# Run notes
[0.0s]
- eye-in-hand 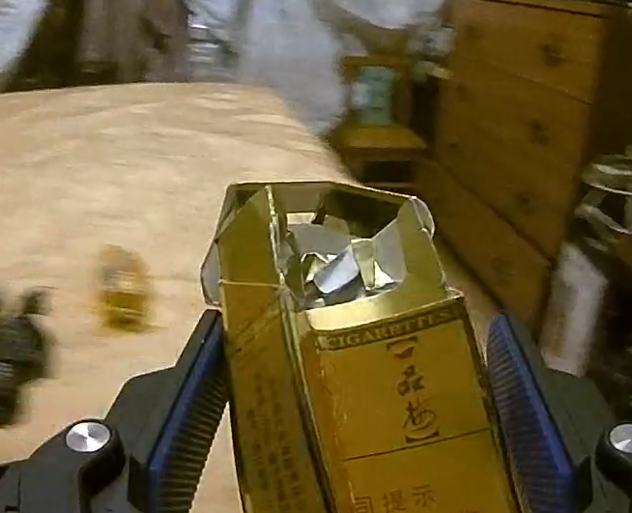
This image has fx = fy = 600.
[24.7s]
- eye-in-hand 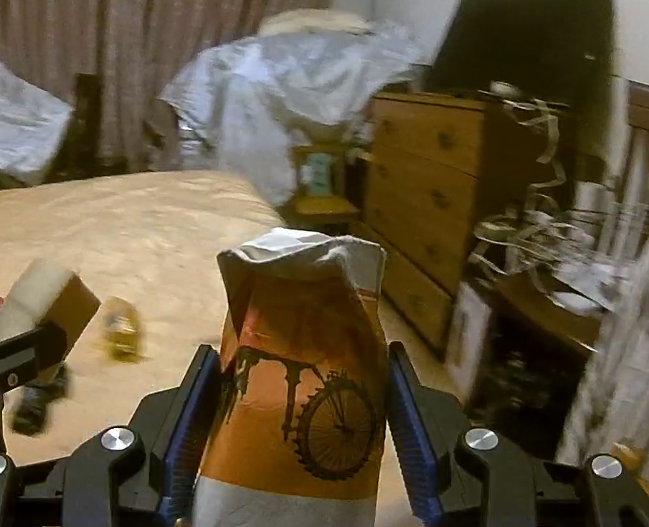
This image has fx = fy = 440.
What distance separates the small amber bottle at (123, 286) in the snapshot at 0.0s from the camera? ~53.5 centimeters
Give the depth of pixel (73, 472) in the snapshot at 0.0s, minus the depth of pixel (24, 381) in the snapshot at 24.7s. -6.8 centimeters
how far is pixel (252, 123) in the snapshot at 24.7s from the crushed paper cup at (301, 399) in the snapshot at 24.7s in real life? ~209.8 centimeters
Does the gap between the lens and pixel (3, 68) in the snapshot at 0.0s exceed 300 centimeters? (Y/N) N
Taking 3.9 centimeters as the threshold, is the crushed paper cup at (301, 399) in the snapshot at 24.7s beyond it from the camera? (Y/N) Y
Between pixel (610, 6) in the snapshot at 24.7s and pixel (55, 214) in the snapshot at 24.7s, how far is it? ~177.7 centimeters
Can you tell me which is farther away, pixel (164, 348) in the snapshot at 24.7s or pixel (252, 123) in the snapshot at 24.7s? pixel (252, 123) in the snapshot at 24.7s
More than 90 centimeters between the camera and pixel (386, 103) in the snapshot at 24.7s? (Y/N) Y
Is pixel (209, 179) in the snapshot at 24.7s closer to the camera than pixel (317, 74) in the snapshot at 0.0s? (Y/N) Y
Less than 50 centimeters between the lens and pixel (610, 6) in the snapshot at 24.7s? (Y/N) N
